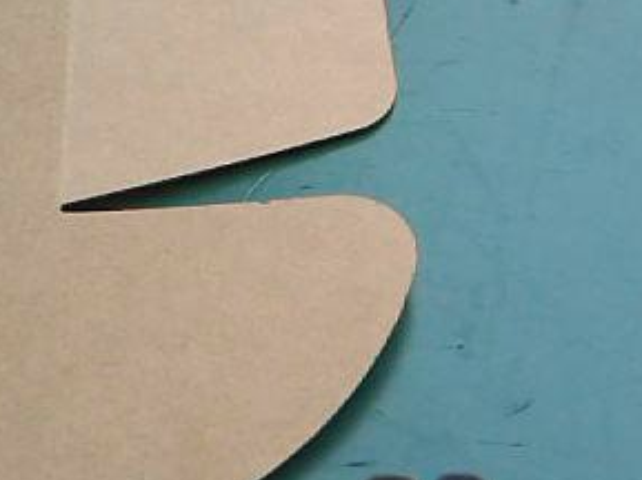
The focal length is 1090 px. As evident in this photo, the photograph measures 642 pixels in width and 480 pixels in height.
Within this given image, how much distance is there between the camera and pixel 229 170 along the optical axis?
31.2 centimetres

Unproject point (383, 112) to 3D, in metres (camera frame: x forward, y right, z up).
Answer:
(0.324, 0.018, 0.038)

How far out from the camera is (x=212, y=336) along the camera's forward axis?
0.277 meters

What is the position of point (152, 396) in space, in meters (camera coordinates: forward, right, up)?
(0.266, -0.040, -0.038)

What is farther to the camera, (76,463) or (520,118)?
(520,118)

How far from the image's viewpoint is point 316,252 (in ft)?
0.960

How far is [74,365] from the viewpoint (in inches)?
10.67

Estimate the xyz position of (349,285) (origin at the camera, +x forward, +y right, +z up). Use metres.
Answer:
(0.287, 0.008, -0.012)

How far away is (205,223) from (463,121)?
0.085m

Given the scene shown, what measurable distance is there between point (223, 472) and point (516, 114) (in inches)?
5.63

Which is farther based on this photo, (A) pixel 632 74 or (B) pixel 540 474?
(A) pixel 632 74

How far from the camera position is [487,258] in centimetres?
29.6

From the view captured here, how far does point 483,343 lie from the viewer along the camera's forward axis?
28.0 cm

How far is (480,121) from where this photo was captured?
12.84 inches

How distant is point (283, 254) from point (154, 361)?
0.045m

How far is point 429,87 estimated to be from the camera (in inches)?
13.20

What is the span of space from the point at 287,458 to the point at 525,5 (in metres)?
0.181

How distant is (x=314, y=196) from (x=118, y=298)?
0.059 m

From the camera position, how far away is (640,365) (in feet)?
0.905

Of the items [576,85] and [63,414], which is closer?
[63,414]

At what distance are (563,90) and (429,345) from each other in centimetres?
10.4
